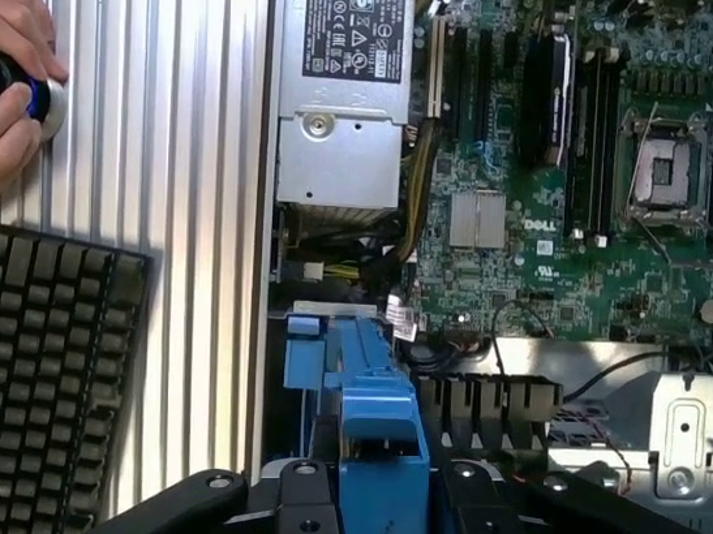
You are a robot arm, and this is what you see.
**Question:** Which one is less deep in the scene, the keyboard at column 35, row 399 or the blue carrier at column 373, row 407? Return JSON.
**Answer:** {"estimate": "blue carrier"}

**Question:** How long would a straight line from the blue carrier at column 373, row 407 to the keyboard at column 35, row 399 be, in cm? A rough figure will do. Return JSON.
**Answer:** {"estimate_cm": 37}

**Question:** How far apart are the spot at pixel column 462, row 61 and the spot at pixel column 712, row 528 in real space, point to point, in cm? A rough figure will do. Return JSON.
**Answer:** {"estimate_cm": 38}

**Question:** Could you estimate how far the spot at pixel column 520, row 396 is from the camera, in cm? A rough figure will do. Return JSON.
**Answer:** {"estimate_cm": 35}

**Question:** What's the depth to the spot at pixel column 462, row 61, in cm? A rough figure will do. Return JSON.
**Answer:** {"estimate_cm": 41}

**Question:** how much further is the spot at pixel column 712, row 528 than the spot at pixel column 570, row 509 from the cam
(Unit: cm) A rough figure will do. Return JSON.
**Answer:** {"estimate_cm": 27}

